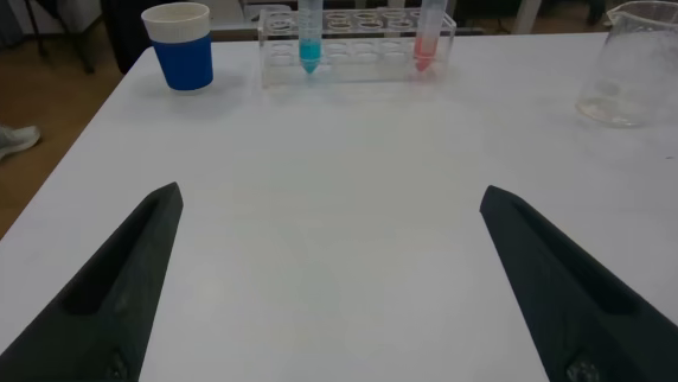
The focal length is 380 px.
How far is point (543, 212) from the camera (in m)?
0.320
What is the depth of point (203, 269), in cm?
28.4
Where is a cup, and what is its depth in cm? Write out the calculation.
Pixel: (178, 21)
Opposite edges: (155, 48), (210, 45)
Size in pixels = √((210 - 155)² + (48 - 45)²) = 55 px
True size ≈ 6.4 cm
Depth = focal length · true size / size in pixels = 380 · 6.4 / 55 = 44.2 cm
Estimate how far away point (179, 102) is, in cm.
47.4
